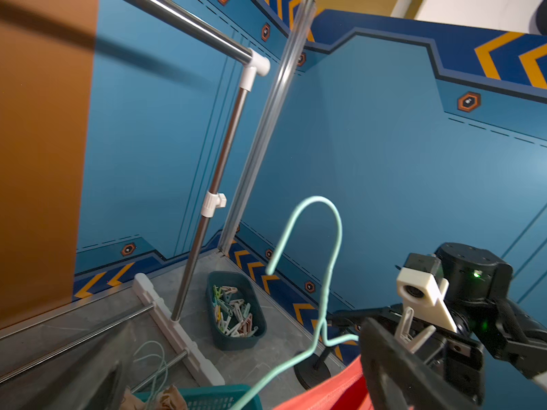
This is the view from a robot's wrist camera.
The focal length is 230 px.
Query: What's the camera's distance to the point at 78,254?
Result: 53.3 centimetres.
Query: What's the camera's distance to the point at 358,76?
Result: 72.2 centimetres.
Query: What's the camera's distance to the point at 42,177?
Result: 39.9 centimetres.
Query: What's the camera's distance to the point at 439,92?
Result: 63.8 centimetres.
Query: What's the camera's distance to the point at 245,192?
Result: 96.5 centimetres.
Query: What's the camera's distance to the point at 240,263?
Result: 105.0 centimetres.
